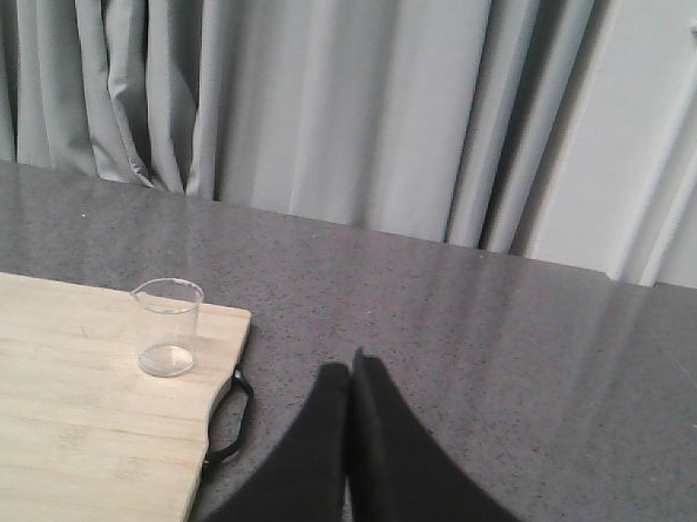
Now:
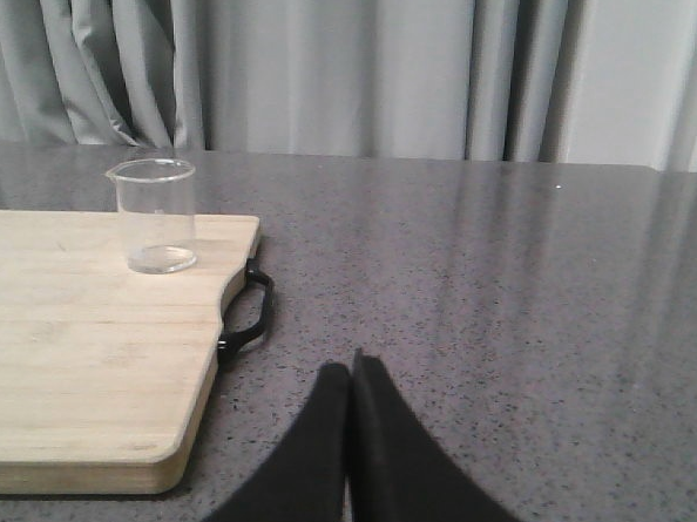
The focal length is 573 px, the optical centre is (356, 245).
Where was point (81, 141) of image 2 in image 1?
[102, 176]
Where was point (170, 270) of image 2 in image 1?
[172, 374]
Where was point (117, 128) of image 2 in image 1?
[137, 171]
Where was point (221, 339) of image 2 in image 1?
[205, 459]
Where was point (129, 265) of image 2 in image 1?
[139, 364]
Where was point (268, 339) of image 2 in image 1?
[242, 452]
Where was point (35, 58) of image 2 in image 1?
[71, 100]
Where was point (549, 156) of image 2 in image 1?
[520, 250]
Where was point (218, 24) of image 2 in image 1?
[240, 92]
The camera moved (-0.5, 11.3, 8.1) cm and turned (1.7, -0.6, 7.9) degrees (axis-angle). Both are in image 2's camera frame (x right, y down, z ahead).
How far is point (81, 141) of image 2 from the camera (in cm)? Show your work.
Match in image 1: (102, 176)
Lens distortion: small
Corrected for the turn = (102, 176) rotated by (-1.7, 0.6, -7.9) degrees = (104, 228)
Parallax in y = 228 − 141 = 87 px
Pixels from centre = 228 − 245 = -17 px
Depth = (focal length × move down − pixels from centre × move ahead) / parallax = (573 × 11.3 − (-17) × 8.1) / 87 = (6474.9 − (-137.7)) / 87 = 6612.6 / 87 = 76.0 cm
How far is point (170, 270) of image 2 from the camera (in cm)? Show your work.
Match in image 1: (172, 374)
Lens distortion: small
Corrected for the turn = (172, 374) rotated by (-1.7, 0.6, -7.9) degrees = (198, 415)
Parallax in y = 415 − 270 = 145 px
Pixels from centre = 415 − 245 = 170 px
Depth = (focal length × move down − pixels from centre × move ahead) / parallax = (573 × 11.3 − 170 × 8.1) / 145 = (6474.9 − 1377) / 145 = 5097.9 / 145 = 35.2 cm
